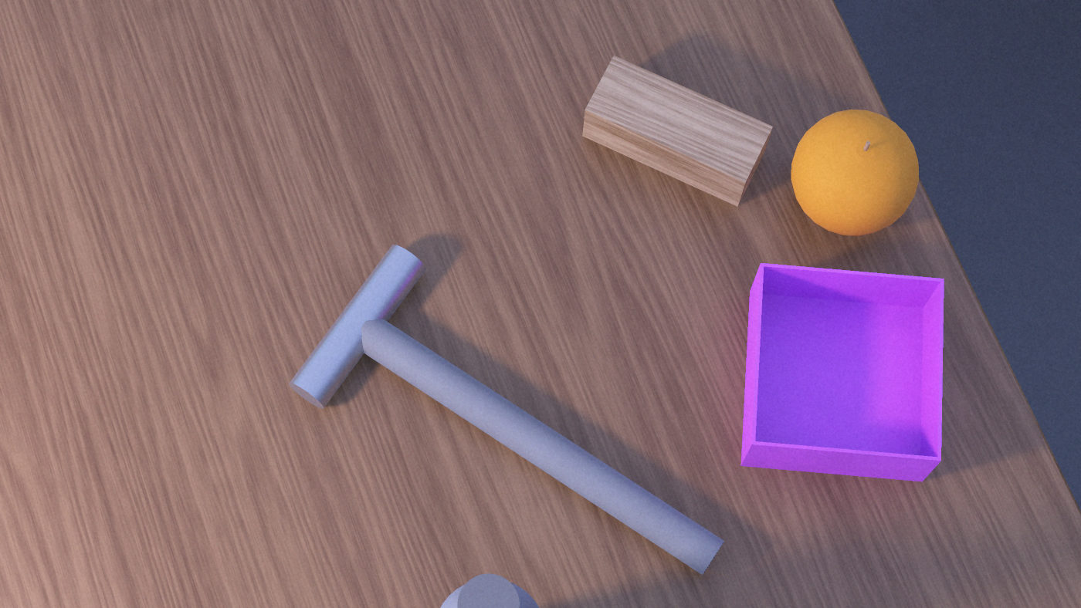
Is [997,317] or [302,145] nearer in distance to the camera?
[302,145]

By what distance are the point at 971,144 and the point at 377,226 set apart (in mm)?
1099

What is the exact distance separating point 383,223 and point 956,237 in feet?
3.426

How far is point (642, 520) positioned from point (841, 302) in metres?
0.197

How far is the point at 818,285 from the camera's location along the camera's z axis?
1181 millimetres

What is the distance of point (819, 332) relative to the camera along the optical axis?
1.198 meters

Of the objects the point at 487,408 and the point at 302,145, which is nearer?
the point at 487,408

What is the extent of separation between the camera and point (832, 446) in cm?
117.4

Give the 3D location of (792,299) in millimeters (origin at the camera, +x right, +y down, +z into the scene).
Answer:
(161, -3, 1205)

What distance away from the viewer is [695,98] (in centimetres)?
120.7

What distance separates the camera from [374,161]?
1.233m

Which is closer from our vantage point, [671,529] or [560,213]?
[671,529]

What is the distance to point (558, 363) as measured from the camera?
119.1 centimetres

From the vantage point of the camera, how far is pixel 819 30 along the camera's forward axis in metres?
1.270

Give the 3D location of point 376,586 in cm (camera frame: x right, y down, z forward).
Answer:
(-9.9, 17.1, 114.3)

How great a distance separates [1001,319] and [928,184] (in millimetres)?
175

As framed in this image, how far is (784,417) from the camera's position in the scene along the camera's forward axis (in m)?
1.179

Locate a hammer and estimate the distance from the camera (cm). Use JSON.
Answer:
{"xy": [485, 409], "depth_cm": 115.4}
